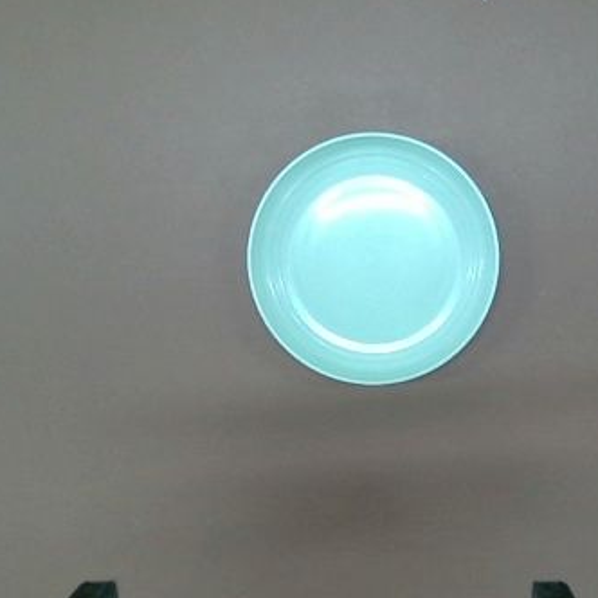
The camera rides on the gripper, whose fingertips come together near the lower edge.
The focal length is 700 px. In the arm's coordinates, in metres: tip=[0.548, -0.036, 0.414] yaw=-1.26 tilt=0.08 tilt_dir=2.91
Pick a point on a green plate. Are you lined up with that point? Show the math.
Green plate: at (371, 260)
Going straight down, the gripper lands at: (379, 329)
Error right in the image ~ -0.006 m
Error up in the image ~ 0.057 m
Image right, in the arm's axes = (cos(yaw), sin(yaw)) = (cos(-1.26), sin(-1.26)) = (0.306, -0.952)
Image up, in the arm's axes = (-sin(yaw), cos(yaw)) = (0.952, 0.306)
Move = error right * image right + error up * image up = -0.006 * (0.306, -0.952) + 0.057 * (0.952, 0.306) = (0.052, 0.023) m
Goal = tip + move = (0.548, -0.036) + (0.052, 0.023) = (0.600, -0.013) m
Length of the move = sqrt(0.052**2 + 0.023**2) = 0.057 m
Lined up (within 0.02 m)? 0.057 >= 0.02, so no
